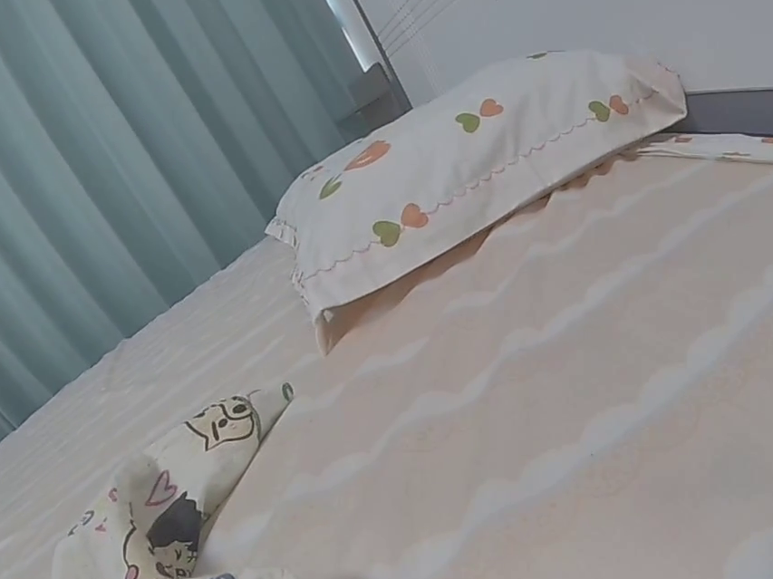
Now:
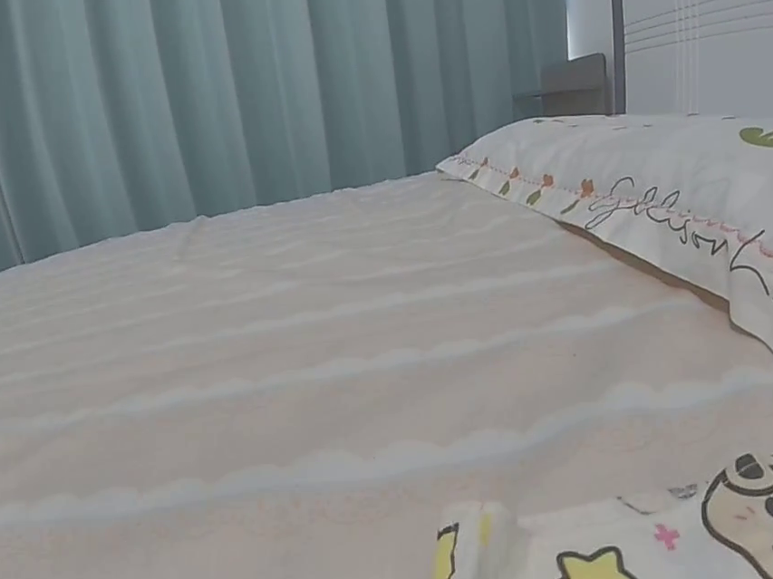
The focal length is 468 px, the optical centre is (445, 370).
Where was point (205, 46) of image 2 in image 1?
[72, 202]
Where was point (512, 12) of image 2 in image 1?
[302, 53]
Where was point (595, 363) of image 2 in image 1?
[242, 385]
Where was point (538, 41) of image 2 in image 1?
[336, 66]
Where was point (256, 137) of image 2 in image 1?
[144, 254]
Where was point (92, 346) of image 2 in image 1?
[61, 469]
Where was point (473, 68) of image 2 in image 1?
[291, 115]
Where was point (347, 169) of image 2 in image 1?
[225, 247]
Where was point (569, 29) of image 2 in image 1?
[353, 46]
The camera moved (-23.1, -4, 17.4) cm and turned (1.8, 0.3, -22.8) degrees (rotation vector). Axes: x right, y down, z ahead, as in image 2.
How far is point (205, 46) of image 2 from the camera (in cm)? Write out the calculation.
In image 1: (72, 202)
Lens distortion: too large to triangulate
Depth ~ 95.1 cm
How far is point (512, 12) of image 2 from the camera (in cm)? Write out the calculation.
In image 1: (302, 53)
Lens distortion: too large to triangulate
Depth ~ 111.0 cm
